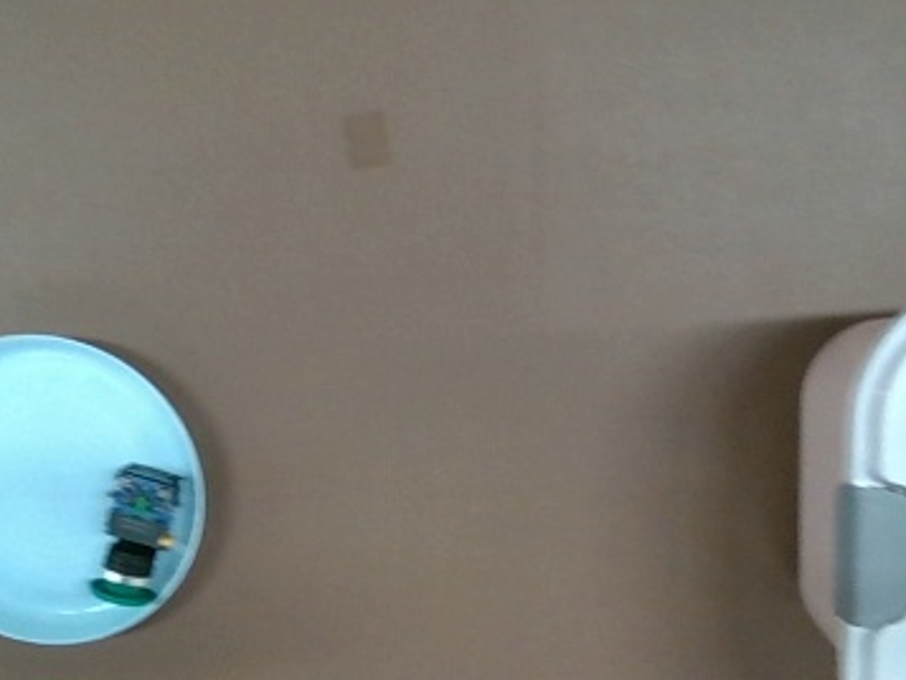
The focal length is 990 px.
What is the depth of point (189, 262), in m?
0.56
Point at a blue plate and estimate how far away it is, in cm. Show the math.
Position in the image: (8, 440)
Endpoints: (44, 336), (44, 643)
Span in the image = 643 - 336 = 307 px
Physical span: about 18.4 cm
Depth = focal length * physical span / span in the image = 990 * 18.4 / 307 = 59.3 cm
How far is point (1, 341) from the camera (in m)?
0.56
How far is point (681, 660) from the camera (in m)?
0.61
